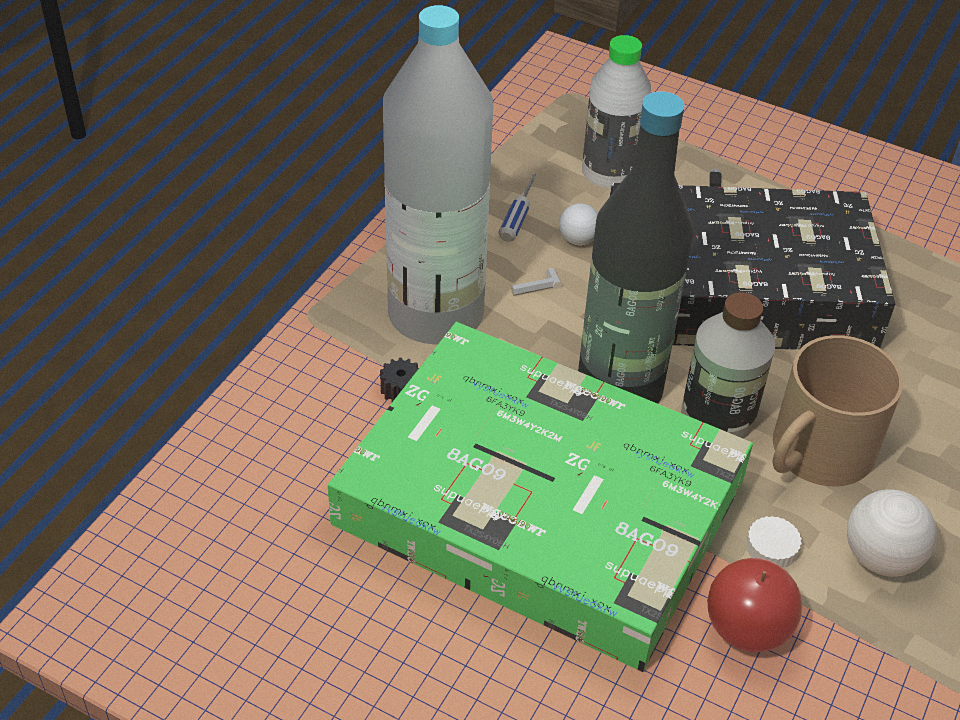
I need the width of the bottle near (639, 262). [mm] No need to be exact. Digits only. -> 74
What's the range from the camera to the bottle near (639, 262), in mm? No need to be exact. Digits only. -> 1060
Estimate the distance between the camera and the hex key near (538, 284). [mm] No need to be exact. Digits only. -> 1290
